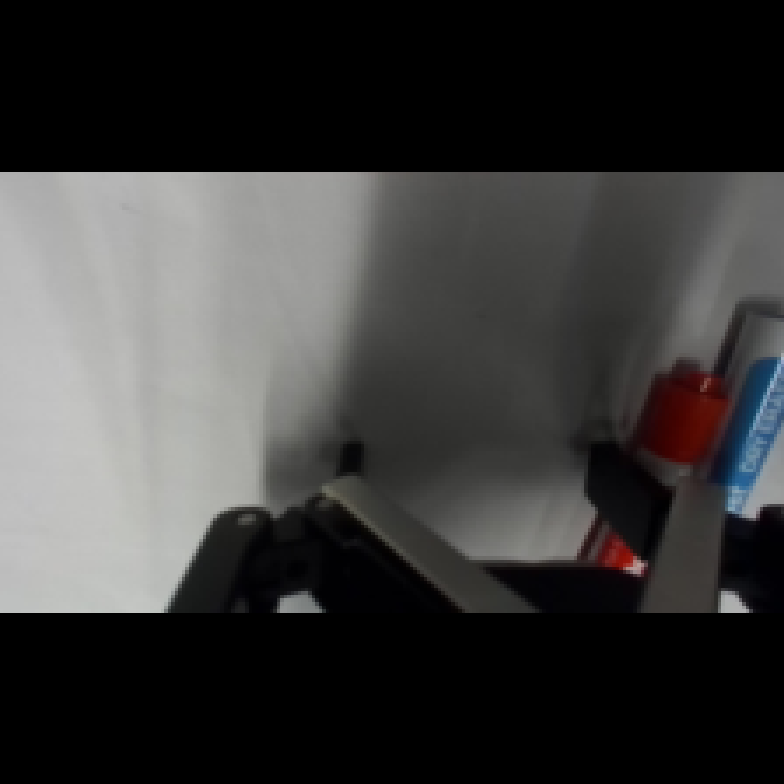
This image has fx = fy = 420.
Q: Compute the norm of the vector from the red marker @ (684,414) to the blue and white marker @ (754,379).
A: Approx. 2.5 cm
